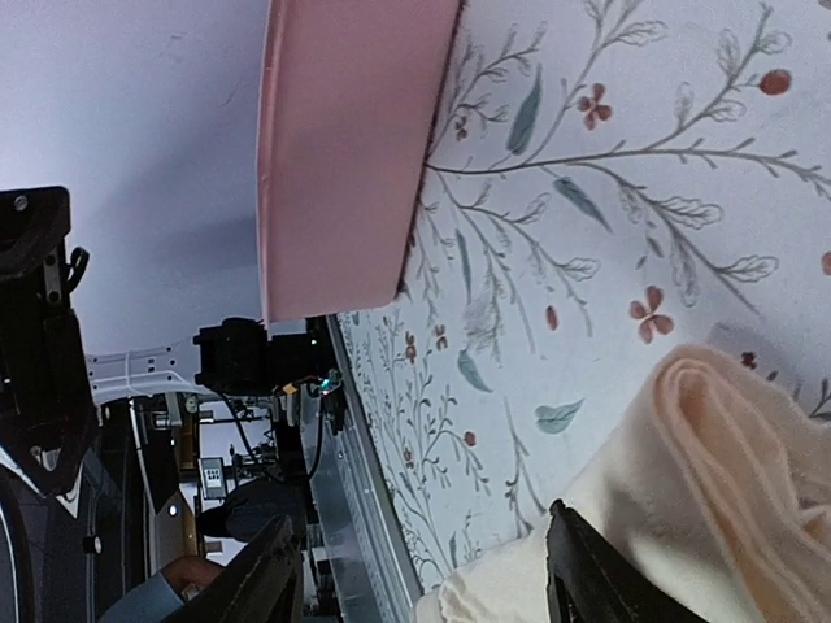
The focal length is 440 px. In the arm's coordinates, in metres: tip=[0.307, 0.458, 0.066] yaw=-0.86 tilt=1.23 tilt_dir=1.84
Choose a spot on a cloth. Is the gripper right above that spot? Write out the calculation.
Cloth: at (703, 495)
Where the gripper would land: (586, 489)
Error right in the picture ≈ 0.038 m
Error up in the picture ≈ 0.012 m
Picture right, in the arm's axes = (cos(yaw), sin(yaw)) = (cos(-0.86), sin(-0.86)) = (0.652, -0.758)
Picture up, in the arm's axes = (-sin(yaw), cos(yaw)) = (0.758, 0.652)
Move = error right × picture right + error up × picture up = 0.038 × (0.652, -0.758) + 0.012 × (0.758, 0.652) = (0.034, -0.021) m
Goal = tip + move = (0.307, 0.458) + (0.034, -0.021) = (0.341, 0.437) m
Distance to move = √(0.034² + (-0.021)²) = 0.040 m
Lined up (within 0.02 m)? 0.040 ≥ 0.02, so no
